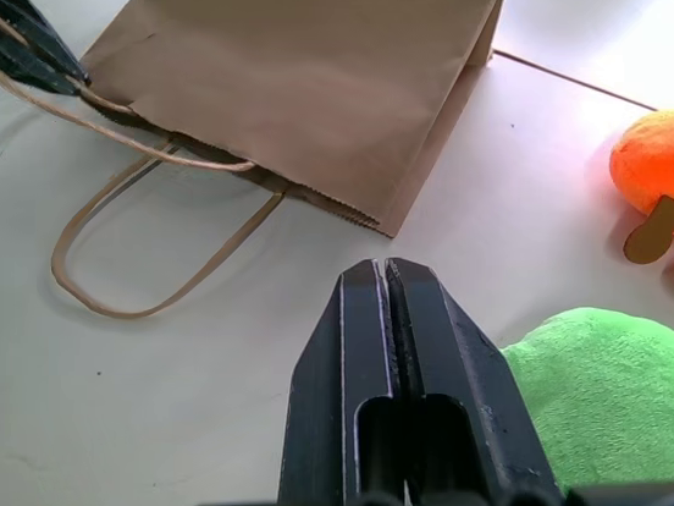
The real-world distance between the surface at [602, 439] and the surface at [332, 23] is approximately 8.7 in.
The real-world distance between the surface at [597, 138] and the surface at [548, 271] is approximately 3.7 in.
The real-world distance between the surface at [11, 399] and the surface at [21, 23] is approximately 6.9 in.
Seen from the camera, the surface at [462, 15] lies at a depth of 9.3 in.
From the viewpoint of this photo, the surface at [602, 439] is 5.8 in away.
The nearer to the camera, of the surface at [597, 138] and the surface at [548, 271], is the surface at [548, 271].
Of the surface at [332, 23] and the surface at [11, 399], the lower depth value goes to the surface at [11, 399].
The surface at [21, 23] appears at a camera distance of 9.0 in.
